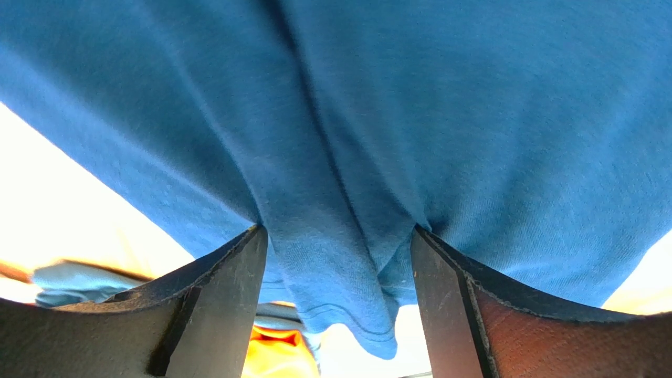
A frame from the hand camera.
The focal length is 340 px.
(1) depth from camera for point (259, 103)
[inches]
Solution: 4.3 inches
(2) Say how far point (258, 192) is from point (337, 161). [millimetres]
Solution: 34 millimetres
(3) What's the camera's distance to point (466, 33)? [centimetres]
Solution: 8.8 centimetres
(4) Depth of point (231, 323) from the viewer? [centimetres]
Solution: 10.1 centimetres
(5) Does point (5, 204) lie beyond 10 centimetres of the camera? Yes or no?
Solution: yes
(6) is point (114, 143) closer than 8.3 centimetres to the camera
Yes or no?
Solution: no
